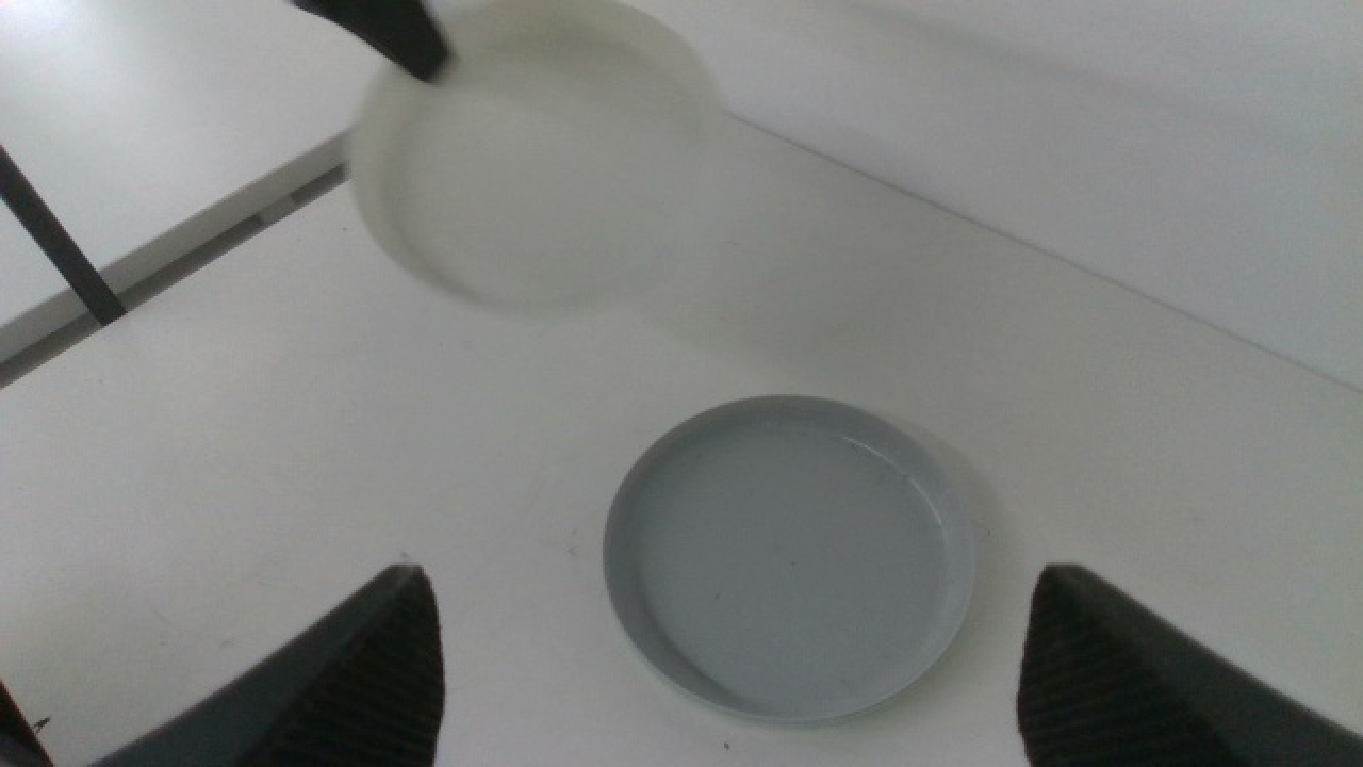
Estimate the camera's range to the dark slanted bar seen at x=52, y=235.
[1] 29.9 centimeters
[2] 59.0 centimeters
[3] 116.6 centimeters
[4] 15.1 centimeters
2
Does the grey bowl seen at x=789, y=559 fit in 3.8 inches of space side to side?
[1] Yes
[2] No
2
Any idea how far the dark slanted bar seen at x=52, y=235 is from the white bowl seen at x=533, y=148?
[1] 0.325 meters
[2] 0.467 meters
1
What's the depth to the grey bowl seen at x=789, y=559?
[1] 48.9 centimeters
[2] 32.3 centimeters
1
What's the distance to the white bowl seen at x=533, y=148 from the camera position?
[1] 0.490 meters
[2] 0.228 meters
1
